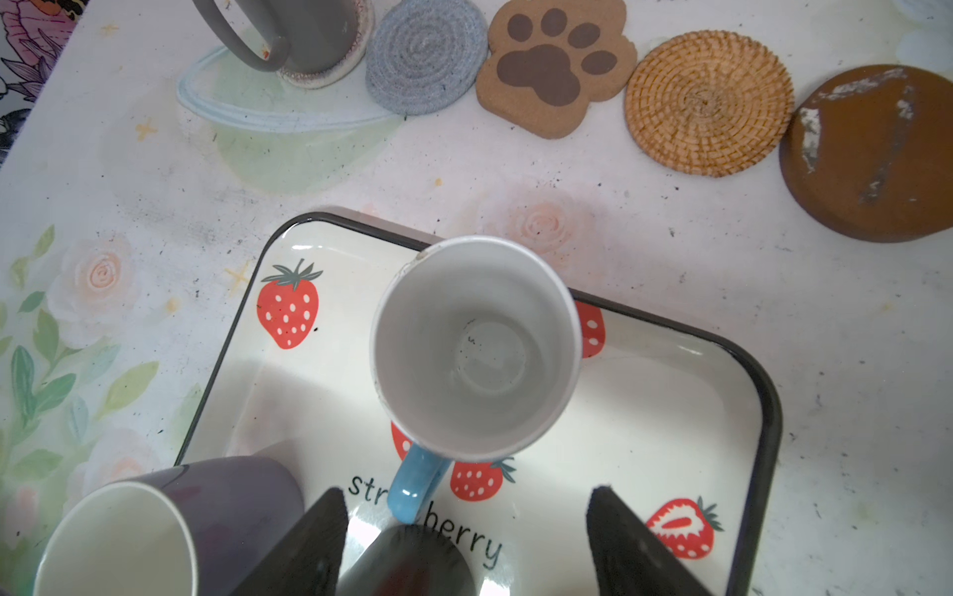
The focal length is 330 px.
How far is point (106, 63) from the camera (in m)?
0.341
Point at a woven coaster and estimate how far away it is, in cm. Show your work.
Pixel: (710, 94)
Opposite edges: (686, 171), (732, 32)
Apparent size = √((732 − 686)² + (171 − 32)²) = 146 px
Actual size ≈ 10.8 cm
Depth = focal length × actual size ÷ apparent size = 330 × 10.8 ÷ 146 = 24.4 cm
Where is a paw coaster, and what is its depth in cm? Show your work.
Pixel: (561, 63)
Opposite edges: (480, 69), (633, 69)
Apparent size = 633 − 480 = 153 px
Actual size ≈ 11.5 cm
Depth = focal length × actual size ÷ apparent size = 330 × 11.5 ÷ 153 = 24.8 cm
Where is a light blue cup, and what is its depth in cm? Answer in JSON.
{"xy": [474, 332], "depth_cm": 23.5}
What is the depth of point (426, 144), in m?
0.269
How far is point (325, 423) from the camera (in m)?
0.240
